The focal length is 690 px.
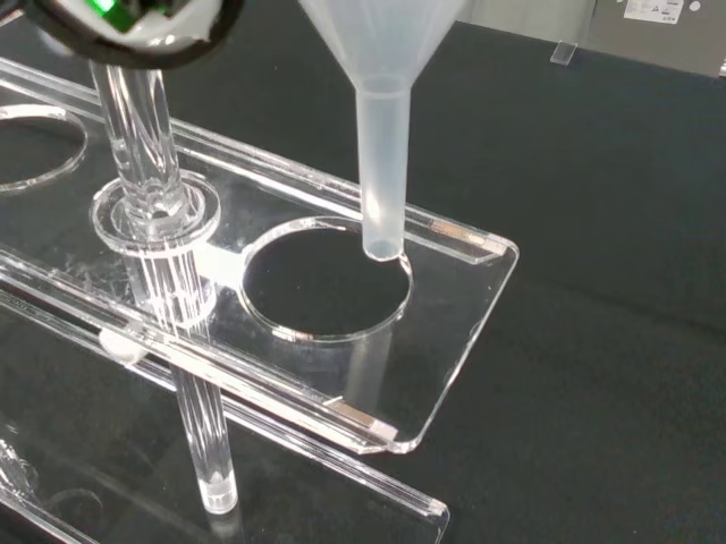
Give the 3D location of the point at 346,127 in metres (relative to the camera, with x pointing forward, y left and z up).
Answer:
(0.569, 0.016, 0.120)

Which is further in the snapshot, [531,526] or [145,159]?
[531,526]

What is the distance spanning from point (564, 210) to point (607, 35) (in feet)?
3.551

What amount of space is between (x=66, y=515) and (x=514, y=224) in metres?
0.332

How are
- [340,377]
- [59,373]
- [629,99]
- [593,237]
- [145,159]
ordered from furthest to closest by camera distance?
[629,99] > [593,237] > [59,373] > [145,159] > [340,377]

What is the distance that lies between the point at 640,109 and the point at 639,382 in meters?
0.310

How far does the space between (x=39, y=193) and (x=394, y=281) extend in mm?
107

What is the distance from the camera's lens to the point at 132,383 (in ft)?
1.244

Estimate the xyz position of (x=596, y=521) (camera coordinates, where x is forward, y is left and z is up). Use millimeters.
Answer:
(338, -111, -121)

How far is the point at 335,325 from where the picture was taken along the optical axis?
0.563 ft

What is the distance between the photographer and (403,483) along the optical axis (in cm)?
34.7

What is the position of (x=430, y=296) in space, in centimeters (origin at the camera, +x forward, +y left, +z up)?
(18.1, -1.7, -0.6)

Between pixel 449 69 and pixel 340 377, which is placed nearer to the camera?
pixel 340 377

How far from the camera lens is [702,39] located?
155.8 centimetres

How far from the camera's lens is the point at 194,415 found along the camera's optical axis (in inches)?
10.61

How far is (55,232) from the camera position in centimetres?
19.1

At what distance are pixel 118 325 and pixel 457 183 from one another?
0.384 meters

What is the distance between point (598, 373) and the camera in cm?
40.3

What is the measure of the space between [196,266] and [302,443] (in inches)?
7.67

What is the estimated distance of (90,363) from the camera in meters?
0.388

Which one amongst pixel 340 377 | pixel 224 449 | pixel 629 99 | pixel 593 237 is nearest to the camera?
pixel 340 377

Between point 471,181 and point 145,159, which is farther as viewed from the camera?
point 471,181

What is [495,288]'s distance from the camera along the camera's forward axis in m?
0.184
